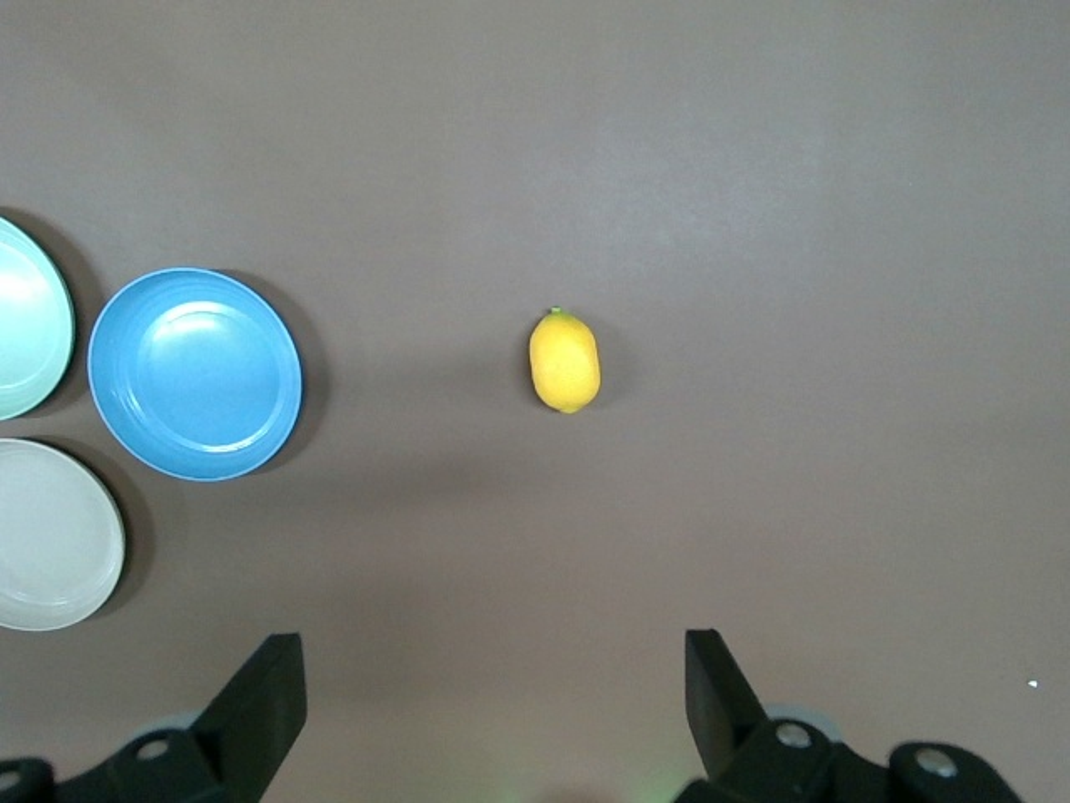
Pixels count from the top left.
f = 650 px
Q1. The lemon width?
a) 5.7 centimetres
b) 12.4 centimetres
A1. a

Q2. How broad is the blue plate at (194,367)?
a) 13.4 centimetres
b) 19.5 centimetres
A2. b

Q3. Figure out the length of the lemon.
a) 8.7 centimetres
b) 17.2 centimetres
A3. a

